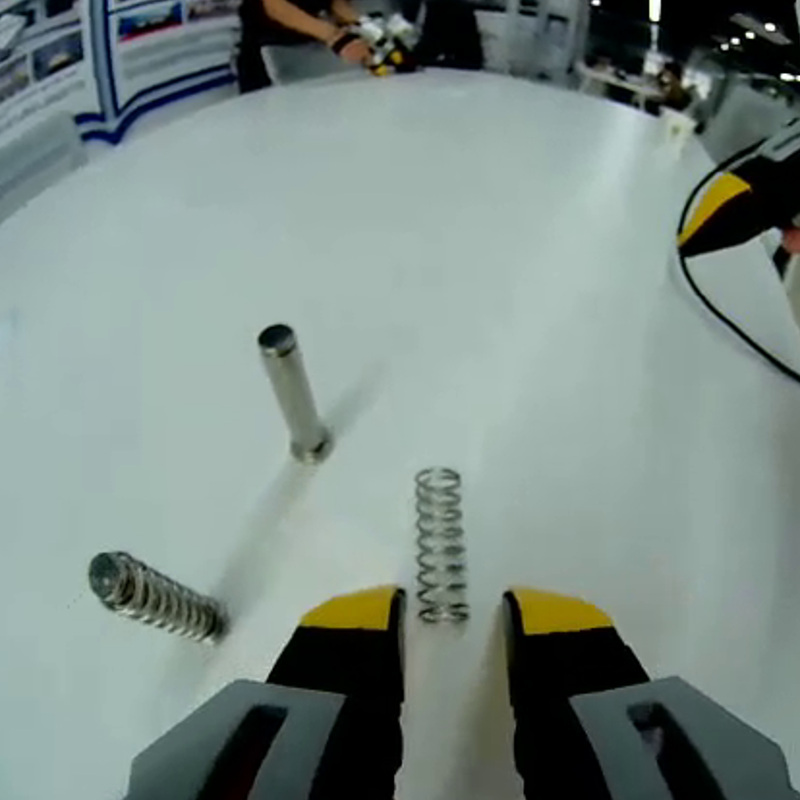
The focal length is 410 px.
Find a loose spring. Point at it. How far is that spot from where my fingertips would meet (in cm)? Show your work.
Where the fingertips would meet: pixel (459, 589), depth ≈ 11.6 cm
Loose spring: pixel (437, 543), depth ≈ 13.3 cm
Forward = object depth - fingertip depth = 13.3 - 11.6 = 1.7 cm
Right of the fingertips ≈ -0.7 cm
Down from the fingertips ≈ -0.9 cm
Straight-line distance = √(forward² + right² + down²) = √(1.7² + (-0.7)² + (-0.9)²) = 2.0 cm
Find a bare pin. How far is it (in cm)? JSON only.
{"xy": [290, 391], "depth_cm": 12.1}
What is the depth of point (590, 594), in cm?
12.4
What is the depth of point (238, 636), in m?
0.104
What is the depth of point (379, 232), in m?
0.258
